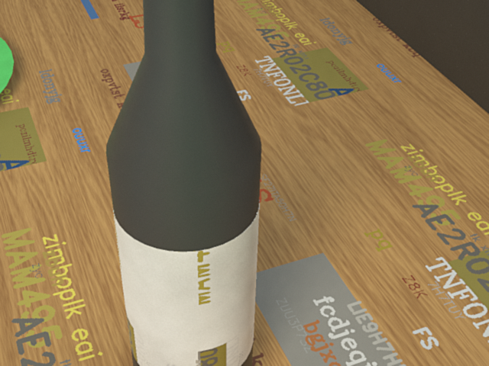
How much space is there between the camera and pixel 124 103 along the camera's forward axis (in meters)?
0.340

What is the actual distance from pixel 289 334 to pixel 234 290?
0.435 ft

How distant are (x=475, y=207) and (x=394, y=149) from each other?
96 mm

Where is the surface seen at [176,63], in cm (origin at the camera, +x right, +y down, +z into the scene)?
(-2.9, -5.1, 31.2)

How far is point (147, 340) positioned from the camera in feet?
1.340

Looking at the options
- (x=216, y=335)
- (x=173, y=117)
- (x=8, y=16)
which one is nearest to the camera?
(x=173, y=117)

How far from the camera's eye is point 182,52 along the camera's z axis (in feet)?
1.014

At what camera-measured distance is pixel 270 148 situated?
2.188ft

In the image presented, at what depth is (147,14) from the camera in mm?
306

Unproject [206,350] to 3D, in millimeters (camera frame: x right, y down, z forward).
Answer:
(-21, 93, 405)

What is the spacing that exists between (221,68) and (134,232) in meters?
0.091

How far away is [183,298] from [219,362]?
6.2 centimetres

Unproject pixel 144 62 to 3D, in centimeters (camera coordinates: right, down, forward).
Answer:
(-4.4, -5.3, 32.4)

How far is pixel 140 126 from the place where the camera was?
327 mm

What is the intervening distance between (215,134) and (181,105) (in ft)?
0.068

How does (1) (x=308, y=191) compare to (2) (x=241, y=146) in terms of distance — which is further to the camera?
(1) (x=308, y=191)

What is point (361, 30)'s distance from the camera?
33.14 inches

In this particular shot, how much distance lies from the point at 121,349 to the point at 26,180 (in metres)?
0.204

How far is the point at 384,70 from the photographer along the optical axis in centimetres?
77.5

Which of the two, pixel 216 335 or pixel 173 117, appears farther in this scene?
pixel 216 335

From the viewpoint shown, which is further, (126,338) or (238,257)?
(126,338)

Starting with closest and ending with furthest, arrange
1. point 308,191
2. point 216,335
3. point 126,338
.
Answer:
point 216,335 < point 126,338 < point 308,191

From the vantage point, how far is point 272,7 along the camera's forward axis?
0.883m
